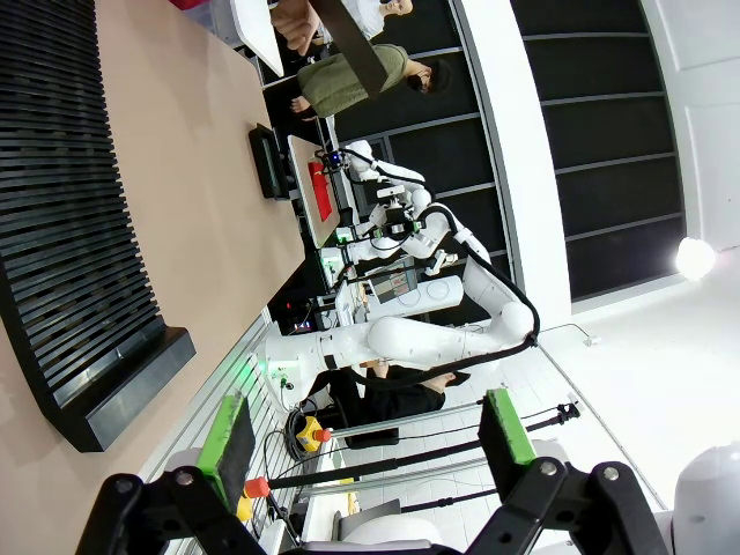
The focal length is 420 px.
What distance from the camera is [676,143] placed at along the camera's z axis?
4551 millimetres

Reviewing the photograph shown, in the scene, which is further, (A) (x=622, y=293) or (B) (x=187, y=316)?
(A) (x=622, y=293)

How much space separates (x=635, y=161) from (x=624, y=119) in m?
0.580

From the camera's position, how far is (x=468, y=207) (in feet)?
16.415

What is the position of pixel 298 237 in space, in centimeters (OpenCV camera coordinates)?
(-20.1, -13.2, 117.9)

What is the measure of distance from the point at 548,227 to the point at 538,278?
653mm

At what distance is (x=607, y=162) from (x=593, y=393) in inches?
117.48

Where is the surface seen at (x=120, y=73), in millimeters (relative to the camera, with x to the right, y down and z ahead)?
(-298, -253, 395)

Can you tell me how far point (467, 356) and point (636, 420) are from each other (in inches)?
119.72

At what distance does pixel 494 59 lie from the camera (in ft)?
13.649

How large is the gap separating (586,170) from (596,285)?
61.84 inches

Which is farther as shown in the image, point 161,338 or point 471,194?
point 471,194

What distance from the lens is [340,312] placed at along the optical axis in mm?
2237

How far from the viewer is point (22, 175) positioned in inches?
8.68

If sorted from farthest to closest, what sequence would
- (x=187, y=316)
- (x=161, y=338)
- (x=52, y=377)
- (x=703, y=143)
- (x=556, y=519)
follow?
(x=703, y=143) → (x=187, y=316) → (x=161, y=338) → (x=52, y=377) → (x=556, y=519)

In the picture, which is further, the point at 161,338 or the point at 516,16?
the point at 516,16

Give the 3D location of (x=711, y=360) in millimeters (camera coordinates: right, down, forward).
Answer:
(3554, 791, 3260)

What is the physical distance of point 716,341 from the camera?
11.414 ft

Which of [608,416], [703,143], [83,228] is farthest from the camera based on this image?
[703,143]

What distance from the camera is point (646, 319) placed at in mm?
4479

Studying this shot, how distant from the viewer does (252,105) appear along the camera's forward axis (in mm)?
963

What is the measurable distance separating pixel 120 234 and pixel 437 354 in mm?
844

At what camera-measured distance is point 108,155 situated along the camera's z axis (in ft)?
1.110
